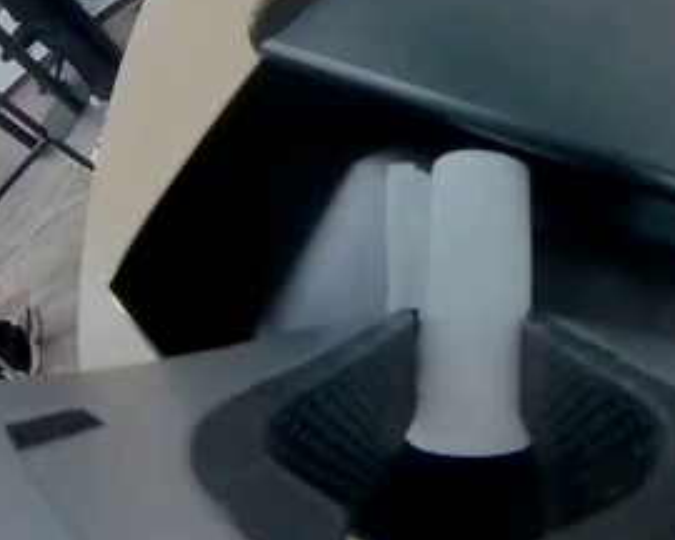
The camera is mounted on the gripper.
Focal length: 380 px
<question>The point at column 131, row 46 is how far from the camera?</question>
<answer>The camera sees the point at column 131, row 46 at a depth of 371 millimeters.</answer>
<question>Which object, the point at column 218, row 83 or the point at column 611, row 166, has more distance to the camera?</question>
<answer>In this photo, of the point at column 218, row 83 and the point at column 611, row 166, the more distant one is the point at column 218, row 83.</answer>
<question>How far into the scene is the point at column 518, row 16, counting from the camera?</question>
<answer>The distance between the camera and the point at column 518, row 16 comes out to 101 millimeters.</answer>
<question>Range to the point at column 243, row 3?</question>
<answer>The point at column 243, row 3 sits 304 millimeters from the camera.</answer>
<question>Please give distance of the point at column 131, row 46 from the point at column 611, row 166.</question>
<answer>The point at column 611, row 166 lies at a distance from the point at column 131, row 46 of about 470 millimeters.</answer>
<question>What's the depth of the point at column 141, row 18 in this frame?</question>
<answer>The distance between the camera and the point at column 141, row 18 comes out to 391 millimeters.</answer>
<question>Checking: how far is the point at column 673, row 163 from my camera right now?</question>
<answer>From where the picture was taken, the point at column 673, row 163 is about 71 millimeters away.</answer>
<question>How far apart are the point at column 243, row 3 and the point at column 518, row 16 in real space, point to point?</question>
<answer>The distance of the point at column 243, row 3 from the point at column 518, row 16 is about 297 millimeters.</answer>
